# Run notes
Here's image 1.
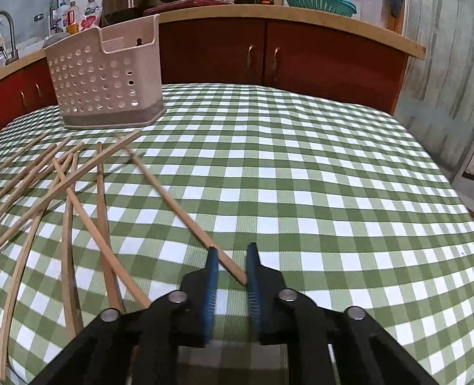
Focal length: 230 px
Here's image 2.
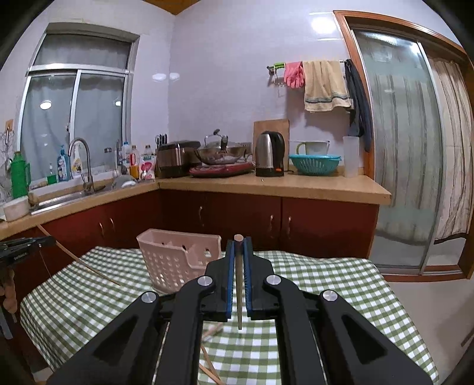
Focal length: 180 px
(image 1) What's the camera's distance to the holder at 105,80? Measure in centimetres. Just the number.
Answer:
21.8
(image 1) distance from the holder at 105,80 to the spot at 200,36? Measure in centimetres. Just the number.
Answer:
46.7
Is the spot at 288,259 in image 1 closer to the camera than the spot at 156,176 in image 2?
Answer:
Yes.
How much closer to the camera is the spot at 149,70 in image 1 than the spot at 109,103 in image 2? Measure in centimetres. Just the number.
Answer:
97.6
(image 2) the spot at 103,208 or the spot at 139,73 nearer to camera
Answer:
spot at 103,208
